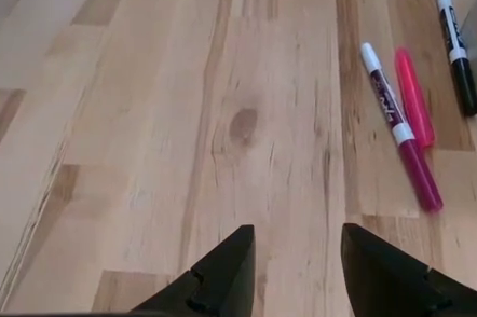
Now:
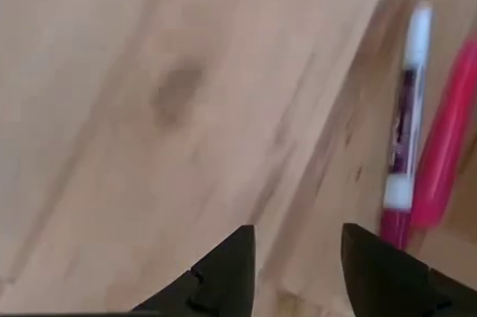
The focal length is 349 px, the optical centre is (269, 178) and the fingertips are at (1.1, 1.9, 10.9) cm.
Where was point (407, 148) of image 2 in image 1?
[396, 109]
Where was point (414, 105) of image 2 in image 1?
[387, 87]
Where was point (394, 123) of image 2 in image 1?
[380, 101]
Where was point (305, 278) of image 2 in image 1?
[375, 201]
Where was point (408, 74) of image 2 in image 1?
[375, 75]
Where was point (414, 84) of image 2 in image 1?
[382, 77]
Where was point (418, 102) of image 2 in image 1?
[388, 85]
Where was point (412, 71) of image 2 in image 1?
[377, 71]
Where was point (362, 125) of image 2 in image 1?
[362, 109]
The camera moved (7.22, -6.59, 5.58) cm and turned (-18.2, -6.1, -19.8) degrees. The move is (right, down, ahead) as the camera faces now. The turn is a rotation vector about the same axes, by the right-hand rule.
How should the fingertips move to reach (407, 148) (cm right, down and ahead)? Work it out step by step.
Same point in image 1: (396, 109)
Lens distortion: small
With the camera's turn undone = (396, 109) rotated by (18.2, 6.1, 19.8) degrees = (495, 42)
Disparity in y = 42 − 148 = -106 px
Pixels from centre = 42 − 178 = -136 px
Depth = (focal length × move down − pixels from centre × move ahead) / disparity = (349 × (-6.59) − (-136) × 5.58) / (-106) = (-2299.91 − (-758.88)) / (-106) = -1541.03 / (-106) = 14.5 cm
Right of the camera = (x − centre x) × depth / focal length = (407 − 269) × 14.5 / 349 = 5.7 cm
Down from the camera = (y − centre y) × depth / focal length = (148 − 178) × 14.5 / 349 = -1.2 cm
Offset = (right, down, depth) − fingertips = (5.7, -1.2, 14.5) − (1.1, 1.9, 10.9) = (4.6, -3.1, 3.6) cm
Would the fingertips close on that exact spot? no
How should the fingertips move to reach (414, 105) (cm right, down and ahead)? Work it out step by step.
Same point in image 1: (387, 87)
Lens distortion: small
With the camera's turn undone = (387, 87) rotated by (18.2, 6.1, 19.8) degrees = (498, 12)
Disparity in y = 12 − 105 = -93 px
Pixels from centre = 12 − 178 = -166 px
Depth = (focal length × move down − pixels from centre × move ahead) / disparity = (349 × (-6.59) − (-166) × 5.58) / (-93) = (-2299.91 − (-926.28)) / (-93) = -1373.63 / (-93) = 14.8 cm
Right of the camera = (x − centre x) × depth / focal length = (414 − 269) × 14.8 / 349 = 6.1 cm
Down from the camera = (y − centre y) × depth / focal length = (105 − 178) × 14.8 / 349 = -3.1 cm
Offset = (right, down, depth) − fingertips = (6.1, -3.1, 14.8) − (1.1, 1.9, 10.9) = (5.0, -5.0, 3.9) cm
Would the fingertips close on that exact spot? no
